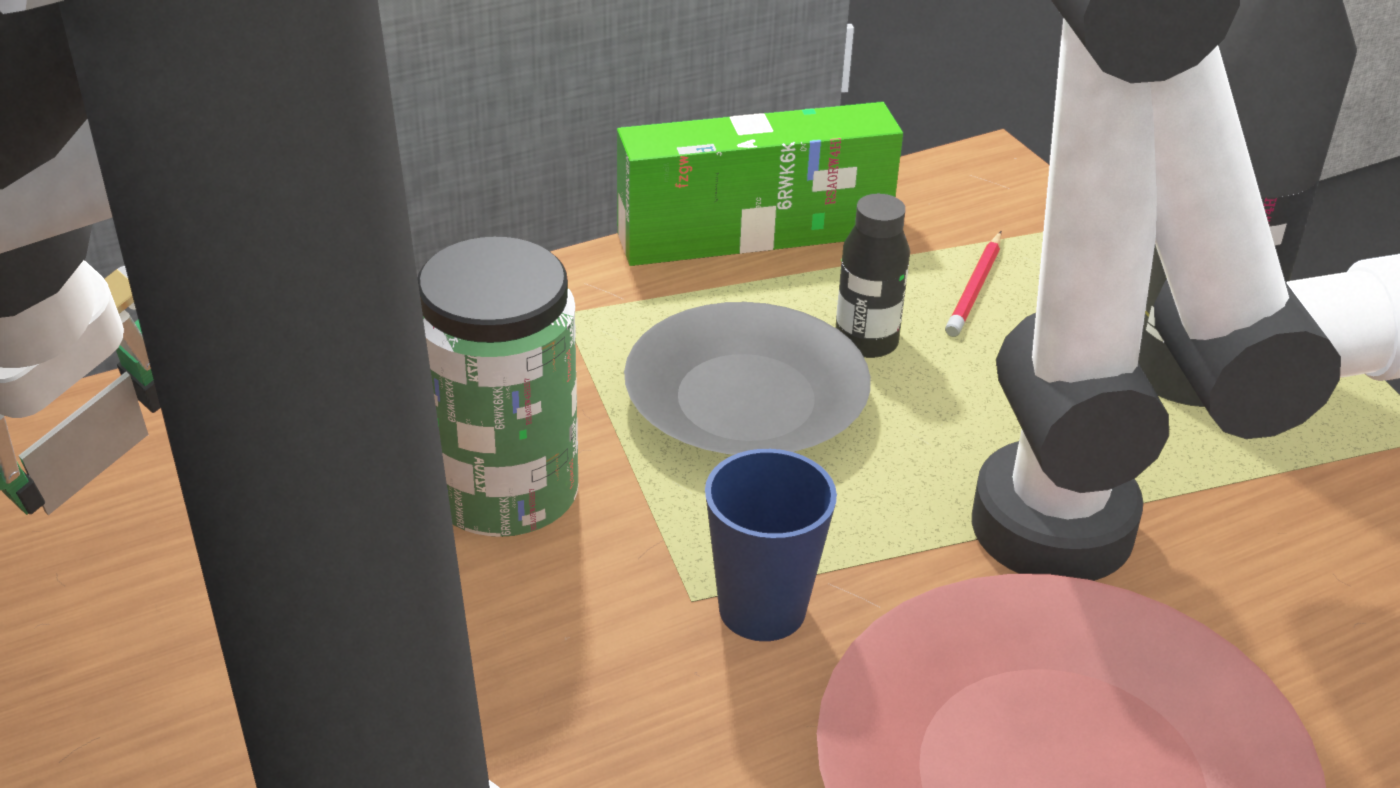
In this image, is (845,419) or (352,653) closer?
(352,653)

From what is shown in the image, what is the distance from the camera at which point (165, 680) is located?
2.929 ft

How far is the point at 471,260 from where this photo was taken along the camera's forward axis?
3.033 feet

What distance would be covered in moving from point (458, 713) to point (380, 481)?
10.1 cm

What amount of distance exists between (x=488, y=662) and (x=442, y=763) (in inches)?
14.73

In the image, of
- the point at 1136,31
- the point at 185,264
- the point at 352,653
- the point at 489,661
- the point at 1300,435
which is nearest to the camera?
the point at 185,264

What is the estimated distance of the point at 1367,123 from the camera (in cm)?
267.3

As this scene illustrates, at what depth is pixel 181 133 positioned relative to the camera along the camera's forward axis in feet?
1.31

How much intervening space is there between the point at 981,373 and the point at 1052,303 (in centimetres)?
23.4

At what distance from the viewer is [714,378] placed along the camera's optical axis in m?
1.09

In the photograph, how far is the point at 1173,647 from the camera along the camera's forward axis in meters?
0.91

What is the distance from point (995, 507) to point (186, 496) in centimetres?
56.9

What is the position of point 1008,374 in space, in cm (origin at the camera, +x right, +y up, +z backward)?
(16.7, 1.1, -94.1)

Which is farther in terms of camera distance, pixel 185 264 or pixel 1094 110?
pixel 1094 110

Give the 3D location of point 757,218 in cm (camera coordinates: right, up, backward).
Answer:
(3.9, 12.0, -119.0)

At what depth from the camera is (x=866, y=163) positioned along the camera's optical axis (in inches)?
46.57

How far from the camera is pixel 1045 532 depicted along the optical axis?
945 millimetres

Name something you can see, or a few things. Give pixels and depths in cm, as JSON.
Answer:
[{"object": "cup", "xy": [767, 563], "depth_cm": 87.7}, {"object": "box", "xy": [751, 181], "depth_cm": 117.0}]
